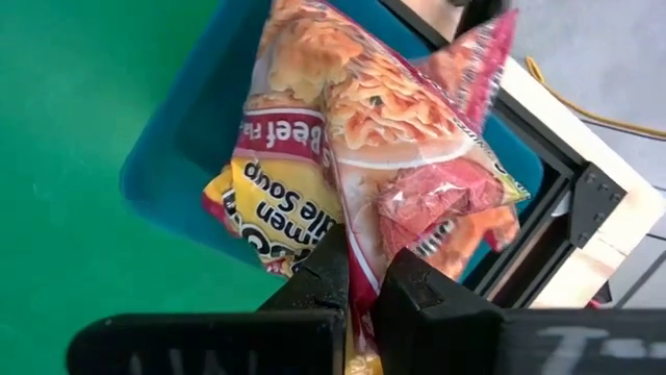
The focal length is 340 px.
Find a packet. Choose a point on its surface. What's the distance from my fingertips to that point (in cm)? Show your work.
Where the fingertips would meet: pixel (364, 242), depth ≈ 10.9 cm
Packet: pixel (361, 154), depth ≈ 9.0 cm
Forward = object depth - fingertip depth = 9.0 - 10.9 = -1.9 cm
Right of the fingertips ≈ -0.2 cm
Down from the fingertips ≈ -2.7 cm
Total distance = √(forward² + right² + down²) = √((-1.9)² + (-0.2)² + (-2.7)²) = 3.3 cm
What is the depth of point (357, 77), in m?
0.099
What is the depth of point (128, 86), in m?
0.182
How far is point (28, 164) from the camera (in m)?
0.183
